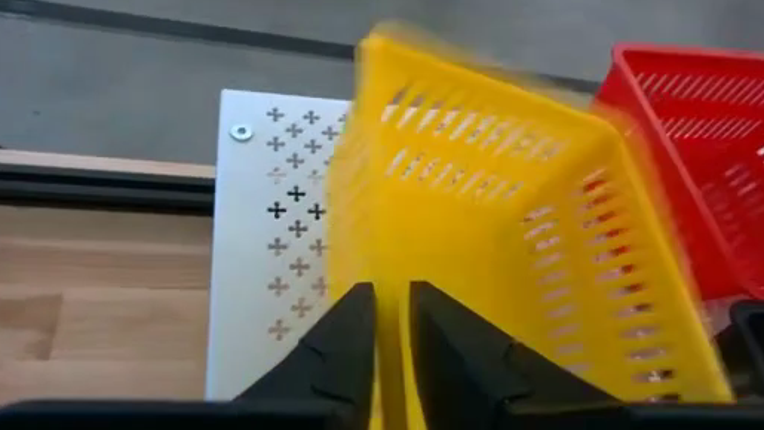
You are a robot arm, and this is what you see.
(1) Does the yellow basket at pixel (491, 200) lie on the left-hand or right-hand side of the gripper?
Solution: right
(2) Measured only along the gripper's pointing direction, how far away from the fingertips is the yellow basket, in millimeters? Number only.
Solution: 85
